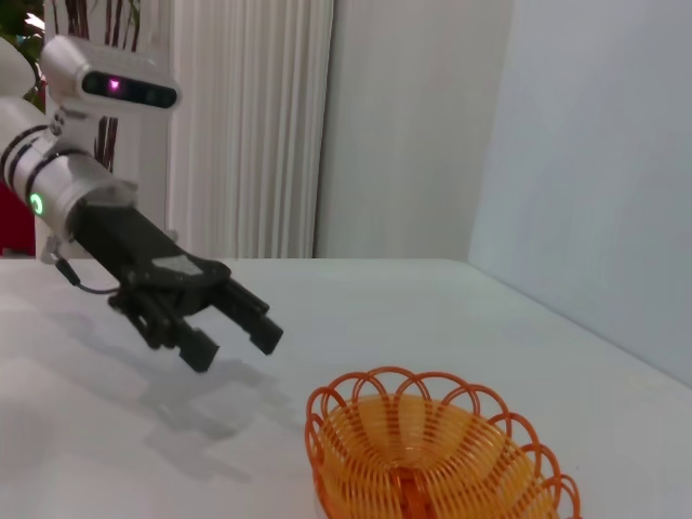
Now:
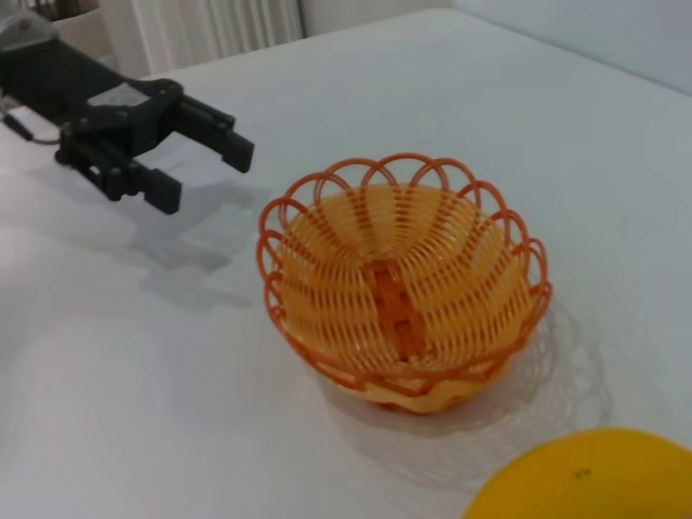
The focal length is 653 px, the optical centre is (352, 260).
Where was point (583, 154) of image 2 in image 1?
[590, 414]
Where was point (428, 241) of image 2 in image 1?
[454, 460]
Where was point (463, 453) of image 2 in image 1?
out of view
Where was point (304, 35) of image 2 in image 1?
[314, 257]
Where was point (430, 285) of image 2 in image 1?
[456, 503]
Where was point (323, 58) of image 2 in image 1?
[353, 279]
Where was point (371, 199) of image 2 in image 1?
[403, 408]
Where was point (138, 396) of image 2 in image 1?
out of view
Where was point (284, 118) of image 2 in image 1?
[316, 321]
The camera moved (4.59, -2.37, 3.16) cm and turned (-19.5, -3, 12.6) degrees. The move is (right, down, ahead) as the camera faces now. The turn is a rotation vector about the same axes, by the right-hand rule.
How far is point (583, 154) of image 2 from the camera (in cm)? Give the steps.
In image 1: (590, 414)
Lens distortion: small
Without the rotation = (590, 414) rotated by (19.5, 3, -12.6) degrees = (631, 131)
Shift in x = 631 − 583 = 48 px
Pixels from centre = 631 − 352 = 279 px
Depth = (focal length × move right − pixels from centre × move ahead) / shift = (653 × 4.59 − 279 × 3.16) / 48 = (2997.27 − 881.64) / 48 = 2115.63 / 48 = 44.1 cm
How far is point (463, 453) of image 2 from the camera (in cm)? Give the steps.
In image 1: out of view, so can't triangulate
Estimated depth ≈ 25.7 cm
